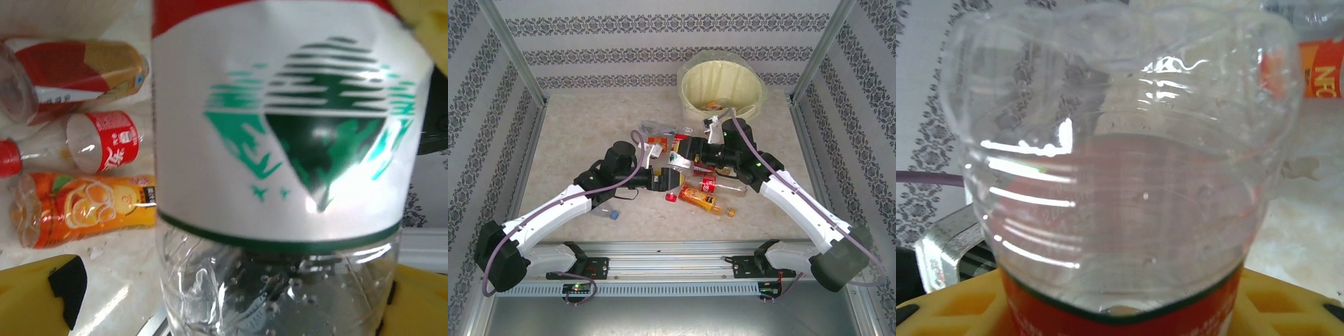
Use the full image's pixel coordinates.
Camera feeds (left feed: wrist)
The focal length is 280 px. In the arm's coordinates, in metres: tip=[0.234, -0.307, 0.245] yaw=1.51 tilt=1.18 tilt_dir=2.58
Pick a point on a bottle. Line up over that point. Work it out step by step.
Bottle: pixel (280, 140)
Spot straight below the gripper: (38, 292)
Error right in the picture ≈ -0.039 m (measured parallel to the ground, though from here the point appears right of the landing spot)
Error up in the picture ≈ 0.012 m
Picture right, in the arm's axes = (cos(yaw), sin(yaw)) = (cos(1.51), sin(1.51)) = (0.061, 0.998)
Picture up, in the arm's axes = (-sin(yaw), cos(yaw)) = (-0.998, 0.061)
Move = error right × picture right + error up × picture up = -0.039 × (0.061, 0.998) + 0.012 × (-0.998, 0.061) = (-0.014, -0.038) m
New position = tip + move = (0.234, -0.307) + (-0.014, -0.038) = (0.220, -0.345) m
Length of the move = √((-0.014)² + (-0.038)²) = 0.040 m
Already lined up (within 0.02 m)? 0.040 ≥ 0.02, so no
